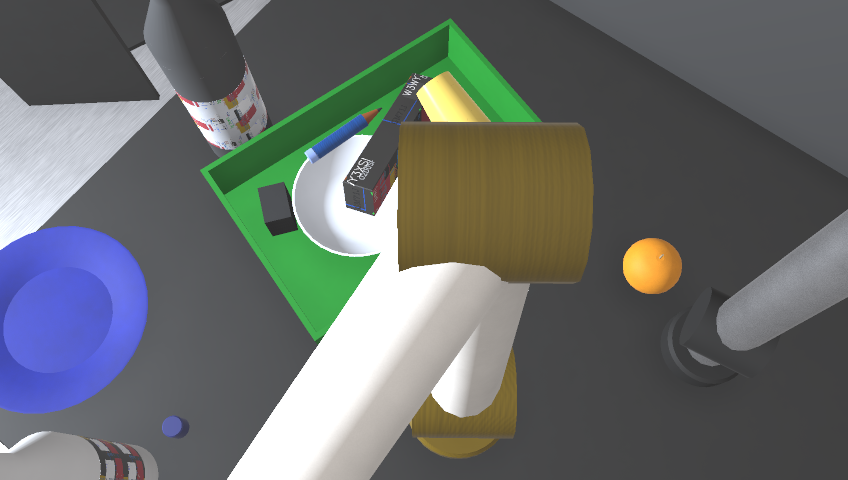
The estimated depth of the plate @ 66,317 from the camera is 863 mm.
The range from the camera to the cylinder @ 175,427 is 797 mm.
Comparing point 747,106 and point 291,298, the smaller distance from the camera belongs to point 291,298.
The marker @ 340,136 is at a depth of 872 mm.
